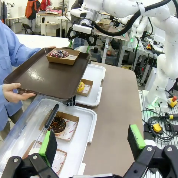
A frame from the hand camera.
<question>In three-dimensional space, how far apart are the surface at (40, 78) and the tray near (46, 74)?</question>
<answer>0.042 metres.</answer>
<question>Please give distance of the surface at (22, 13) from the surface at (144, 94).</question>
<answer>4.275 metres.</answer>
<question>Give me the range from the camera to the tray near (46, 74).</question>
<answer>0.548 metres.</answer>
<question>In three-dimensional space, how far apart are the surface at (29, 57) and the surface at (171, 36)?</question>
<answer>0.811 metres.</answer>
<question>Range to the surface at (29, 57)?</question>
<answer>0.638 metres.</answer>
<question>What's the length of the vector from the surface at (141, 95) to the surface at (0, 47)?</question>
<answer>1.105 metres.</answer>
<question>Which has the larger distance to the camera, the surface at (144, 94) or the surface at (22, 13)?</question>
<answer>The surface at (22, 13).</answer>
